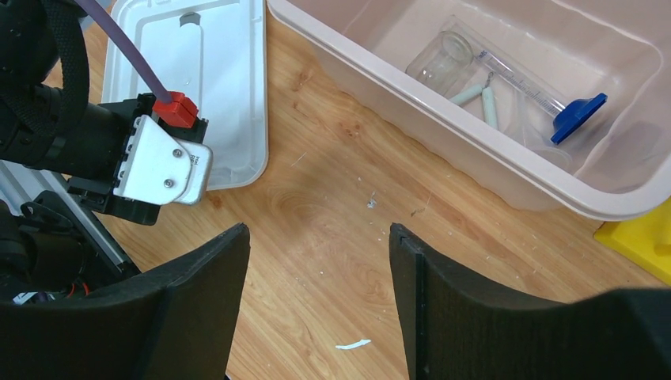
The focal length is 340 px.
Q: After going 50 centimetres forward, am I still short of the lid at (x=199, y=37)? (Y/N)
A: N
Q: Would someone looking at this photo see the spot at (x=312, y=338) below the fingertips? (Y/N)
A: Y.
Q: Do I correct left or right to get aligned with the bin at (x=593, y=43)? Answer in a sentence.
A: The lateral correction needed for the bin at (x=593, y=43) is to the right.
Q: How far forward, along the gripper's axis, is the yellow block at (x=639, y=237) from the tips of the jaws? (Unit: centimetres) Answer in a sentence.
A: In the pointing direction, the distance still to close between the jaws and the yellow block at (x=639, y=237) is 7.1 centimetres.
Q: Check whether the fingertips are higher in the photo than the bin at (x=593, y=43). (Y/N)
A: N.
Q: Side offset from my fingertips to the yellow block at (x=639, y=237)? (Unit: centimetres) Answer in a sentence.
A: Centering the tool tip on the yellow block at (x=639, y=237) calls for a sideways translation of 26.4 centimetres right.
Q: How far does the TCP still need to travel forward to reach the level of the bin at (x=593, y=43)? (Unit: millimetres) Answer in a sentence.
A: Measured along the approach axis, the fingertips are short of the bin at (x=593, y=43) by 232 millimetres.
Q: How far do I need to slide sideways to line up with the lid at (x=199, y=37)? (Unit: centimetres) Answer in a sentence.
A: Taken left-right from the claw, the lid at (x=199, y=37) is located 16.8 centimetres left.
